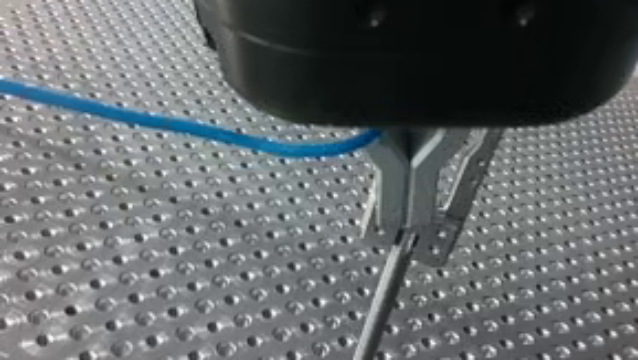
> What's nearer the camera in this picture, the spot at pixel (118, 34) or the spot at pixel (413, 334)? Use a full sentence.
Between the spot at pixel (118, 34) and the spot at pixel (413, 334), the lens is nearest to the spot at pixel (413, 334).
> How much greater is the camera distance to the spot at pixel (577, 120) than to the spot at pixel (541, 239)? Use a full sentence.
Seen from the camera, the spot at pixel (577, 120) lies further off than the spot at pixel (541, 239) by about 7.4 in.
> Estimate the true distance between the spot at pixel (541, 239) and the spot at pixel (413, 334). Use a full sentence.
The spot at pixel (541, 239) and the spot at pixel (413, 334) sit about 5.9 in from each other.
